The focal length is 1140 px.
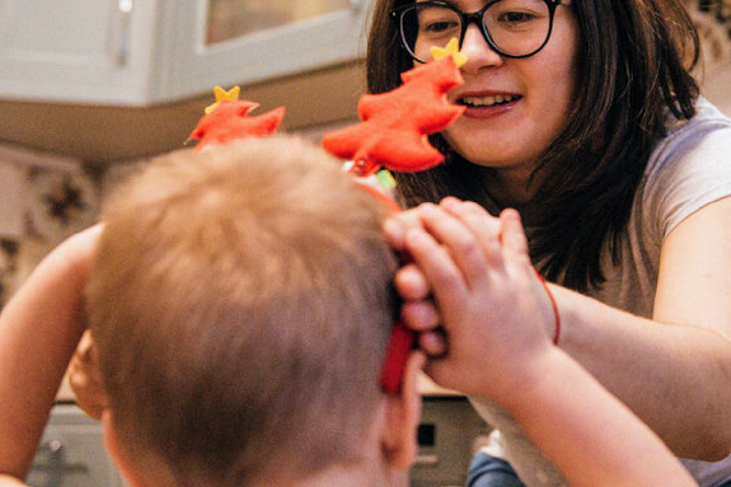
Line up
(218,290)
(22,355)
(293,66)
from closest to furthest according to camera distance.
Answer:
(218,290), (22,355), (293,66)

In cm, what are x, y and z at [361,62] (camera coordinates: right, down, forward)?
(0, -22, 138)

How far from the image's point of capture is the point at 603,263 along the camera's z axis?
103 centimetres

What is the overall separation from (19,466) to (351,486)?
0.26m

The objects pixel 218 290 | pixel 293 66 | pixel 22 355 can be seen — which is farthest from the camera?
pixel 293 66

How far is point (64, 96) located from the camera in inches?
97.9

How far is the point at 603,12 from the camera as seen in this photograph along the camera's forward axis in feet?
3.32

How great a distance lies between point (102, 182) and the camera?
308cm

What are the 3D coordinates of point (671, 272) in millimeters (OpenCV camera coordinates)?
(232, 22, 847)

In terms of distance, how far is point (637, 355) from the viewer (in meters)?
0.70

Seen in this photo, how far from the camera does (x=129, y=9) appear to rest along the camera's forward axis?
8.24 ft

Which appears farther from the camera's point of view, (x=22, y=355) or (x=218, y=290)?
(x=22, y=355)

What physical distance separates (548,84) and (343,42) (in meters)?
1.21

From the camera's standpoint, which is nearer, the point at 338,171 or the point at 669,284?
the point at 338,171

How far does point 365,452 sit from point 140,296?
138 millimetres

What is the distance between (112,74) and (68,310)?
6.00ft

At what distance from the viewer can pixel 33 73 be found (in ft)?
8.13

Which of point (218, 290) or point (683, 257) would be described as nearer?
point (218, 290)

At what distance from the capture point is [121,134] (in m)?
2.79

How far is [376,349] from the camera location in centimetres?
59

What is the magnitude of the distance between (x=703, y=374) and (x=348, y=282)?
11.6 inches

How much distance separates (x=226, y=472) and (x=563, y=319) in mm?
218

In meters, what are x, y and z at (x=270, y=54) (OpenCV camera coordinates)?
(-0.19, -0.38, 2.31)
